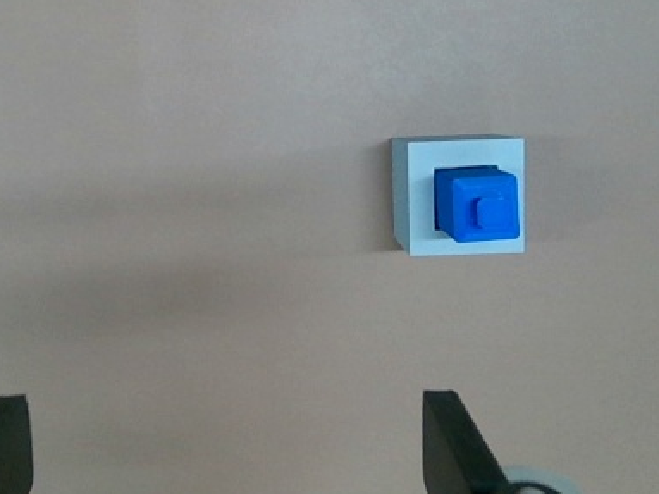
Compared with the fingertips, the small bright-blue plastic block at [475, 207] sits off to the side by 14.7 centimeters to the right.
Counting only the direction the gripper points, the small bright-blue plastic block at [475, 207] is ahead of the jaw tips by 30.4 centimeters.
